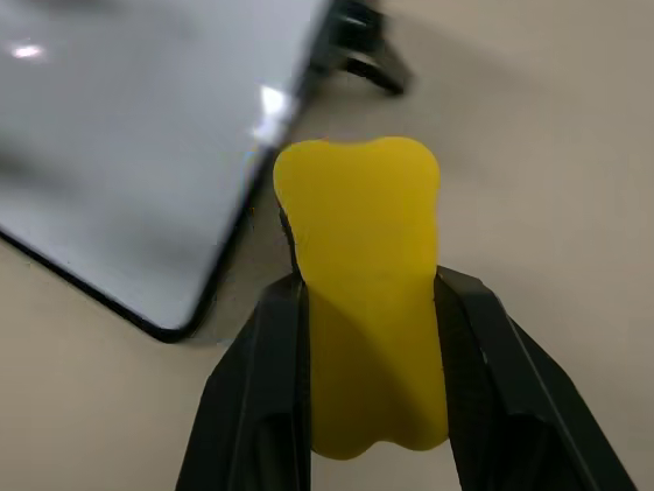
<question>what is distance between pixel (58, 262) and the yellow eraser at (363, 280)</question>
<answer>The vector from pixel (58, 262) to the yellow eraser at (363, 280) has a length of 14.4 centimeters.</answer>
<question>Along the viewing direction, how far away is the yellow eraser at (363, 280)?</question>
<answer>Relative to the camera, the yellow eraser at (363, 280) sits at a depth of 9.3 centimeters.</answer>
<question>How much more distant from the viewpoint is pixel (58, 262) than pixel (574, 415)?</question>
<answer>Relative to the camera, pixel (58, 262) is deeper than pixel (574, 415) by 11.9 centimeters.</answer>
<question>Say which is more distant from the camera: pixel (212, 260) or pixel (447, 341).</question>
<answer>In terms of distance to the camera, between pixel (212, 260) and pixel (447, 341) the larger belongs to pixel (212, 260).</answer>
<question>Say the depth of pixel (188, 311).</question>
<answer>Looking through the camera, pixel (188, 311) is about 17.1 centimeters away.</answer>
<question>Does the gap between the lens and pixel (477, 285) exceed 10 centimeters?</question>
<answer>nope</answer>
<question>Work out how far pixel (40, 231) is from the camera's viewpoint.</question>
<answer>The estimated depth of pixel (40, 231) from the camera is 18.3 centimeters.</answer>
